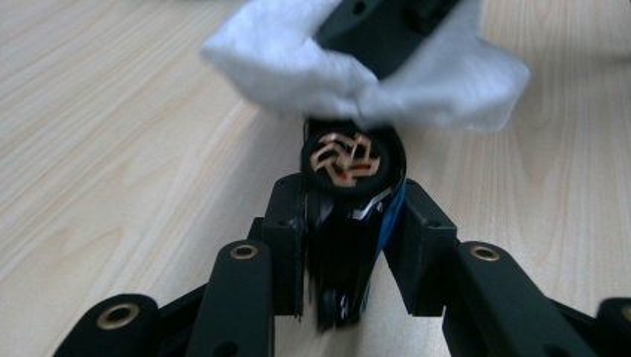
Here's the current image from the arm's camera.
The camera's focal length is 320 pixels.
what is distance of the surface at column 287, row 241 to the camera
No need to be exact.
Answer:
69 millimeters
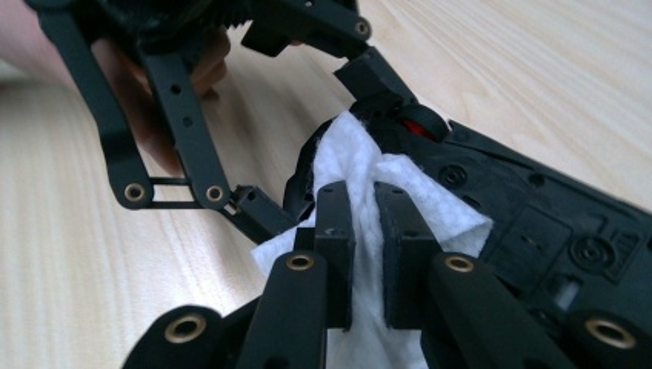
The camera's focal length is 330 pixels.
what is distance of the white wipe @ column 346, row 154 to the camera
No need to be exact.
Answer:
93 millimeters
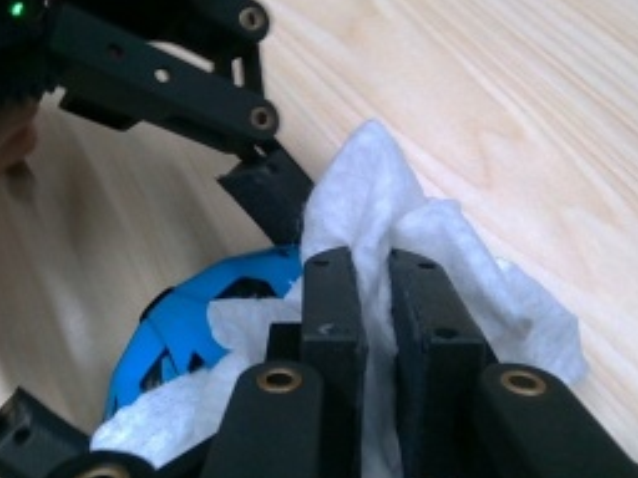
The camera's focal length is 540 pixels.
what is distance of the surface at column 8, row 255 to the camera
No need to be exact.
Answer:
164 millimeters
